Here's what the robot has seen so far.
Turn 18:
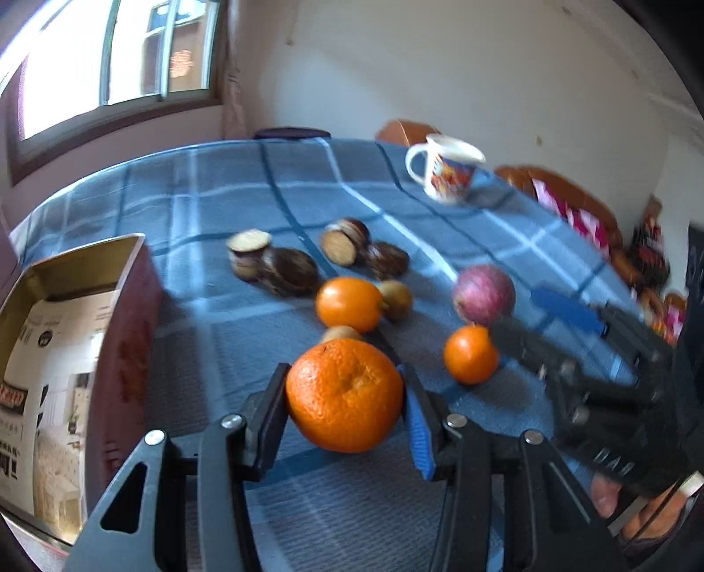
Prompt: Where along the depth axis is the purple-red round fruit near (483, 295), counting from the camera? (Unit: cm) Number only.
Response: 16.5

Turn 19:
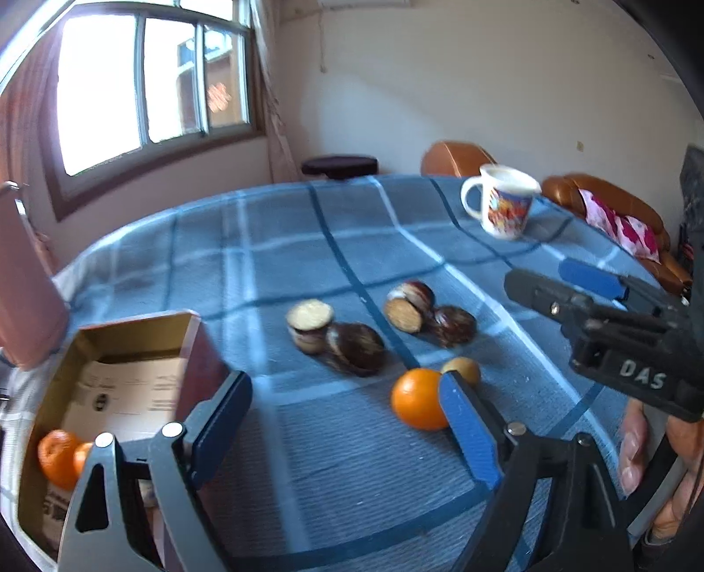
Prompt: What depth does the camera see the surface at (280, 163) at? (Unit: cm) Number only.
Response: 209.1

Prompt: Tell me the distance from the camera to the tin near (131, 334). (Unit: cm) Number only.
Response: 16.9

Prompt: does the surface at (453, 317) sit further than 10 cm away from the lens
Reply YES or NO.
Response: YES

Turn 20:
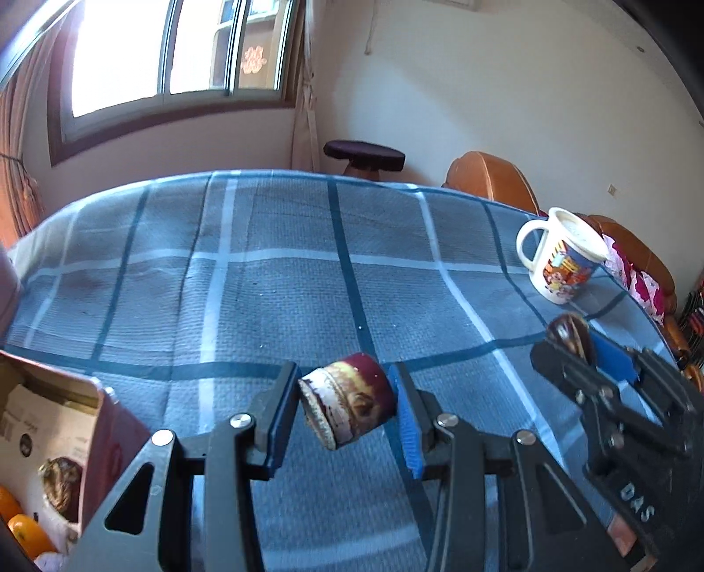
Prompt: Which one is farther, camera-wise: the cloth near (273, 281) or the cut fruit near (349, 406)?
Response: cloth

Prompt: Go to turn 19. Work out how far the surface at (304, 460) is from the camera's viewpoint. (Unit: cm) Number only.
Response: 13.2

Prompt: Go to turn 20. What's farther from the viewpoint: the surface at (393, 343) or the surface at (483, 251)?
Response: surface at (483, 251)

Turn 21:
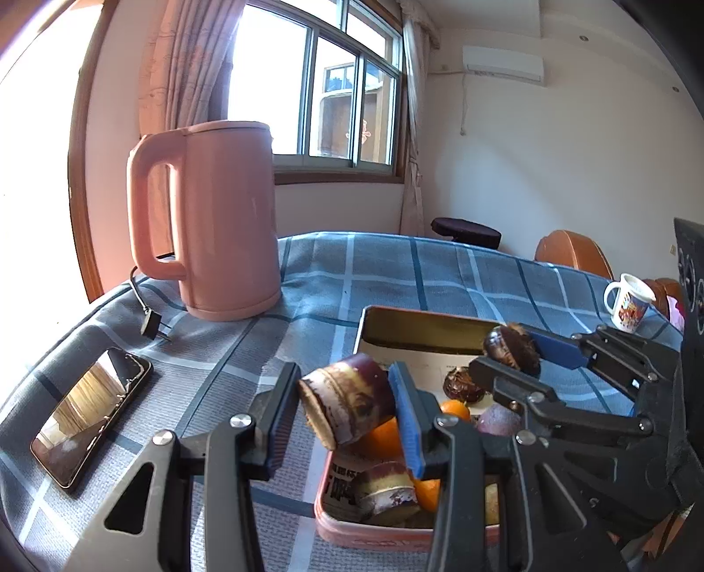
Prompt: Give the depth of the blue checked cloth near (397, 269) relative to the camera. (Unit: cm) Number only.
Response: 40.0

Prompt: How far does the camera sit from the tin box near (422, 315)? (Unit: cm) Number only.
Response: 24.7

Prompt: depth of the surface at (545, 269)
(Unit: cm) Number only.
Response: 41.6

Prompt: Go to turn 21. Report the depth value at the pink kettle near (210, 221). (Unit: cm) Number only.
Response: 25.6

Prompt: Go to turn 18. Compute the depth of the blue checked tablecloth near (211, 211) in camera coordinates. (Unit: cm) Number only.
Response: 25.7

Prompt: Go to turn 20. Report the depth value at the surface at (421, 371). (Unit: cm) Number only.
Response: 17.4

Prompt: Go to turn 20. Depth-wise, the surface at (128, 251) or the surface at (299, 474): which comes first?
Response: surface at (299, 474)

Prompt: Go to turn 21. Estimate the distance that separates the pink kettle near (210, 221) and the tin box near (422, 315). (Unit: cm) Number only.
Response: 24.0

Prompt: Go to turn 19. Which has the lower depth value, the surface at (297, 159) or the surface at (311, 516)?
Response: surface at (311, 516)

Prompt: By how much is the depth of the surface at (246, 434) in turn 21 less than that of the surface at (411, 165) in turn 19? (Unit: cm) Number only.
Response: 207.9

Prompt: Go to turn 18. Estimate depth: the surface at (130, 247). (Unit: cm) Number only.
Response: 14.8

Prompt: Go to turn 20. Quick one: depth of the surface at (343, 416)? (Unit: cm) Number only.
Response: 9.0

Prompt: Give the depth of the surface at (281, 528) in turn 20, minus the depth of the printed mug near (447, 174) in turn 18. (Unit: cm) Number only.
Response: -27.4

